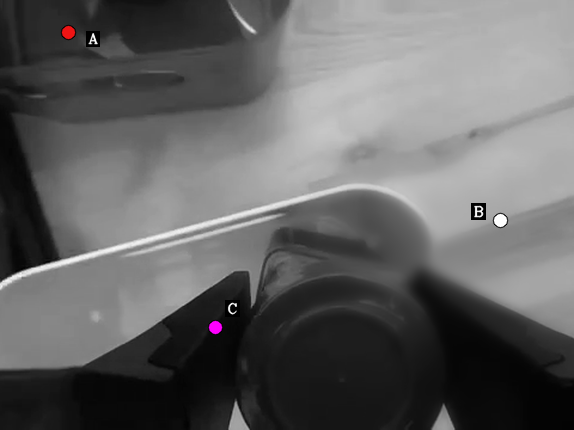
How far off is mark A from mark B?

approx 9.2 inches

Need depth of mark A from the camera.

I'd estimate 7.5 inches.

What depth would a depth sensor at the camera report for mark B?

7.6 inches from the camera.

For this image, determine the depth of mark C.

Depth: 2.8 inches.

